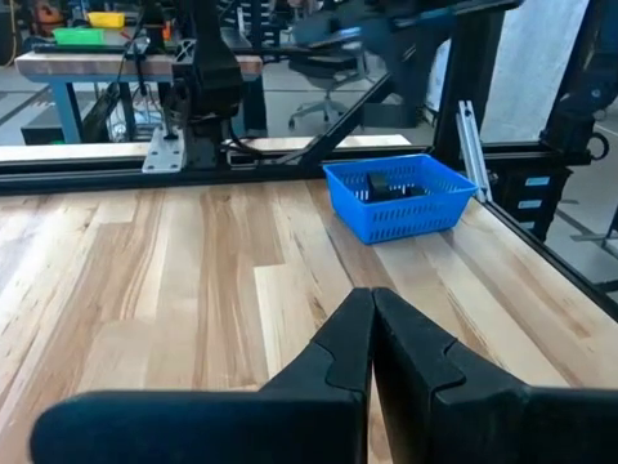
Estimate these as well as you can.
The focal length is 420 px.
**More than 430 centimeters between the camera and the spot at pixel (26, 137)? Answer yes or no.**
no

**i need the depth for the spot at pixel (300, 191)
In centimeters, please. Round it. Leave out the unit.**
58

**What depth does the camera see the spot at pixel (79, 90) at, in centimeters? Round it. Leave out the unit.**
156

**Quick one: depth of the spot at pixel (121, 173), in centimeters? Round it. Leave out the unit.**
57

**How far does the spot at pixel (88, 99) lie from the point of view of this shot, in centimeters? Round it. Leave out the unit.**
169

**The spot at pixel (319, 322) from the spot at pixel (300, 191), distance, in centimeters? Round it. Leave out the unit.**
26

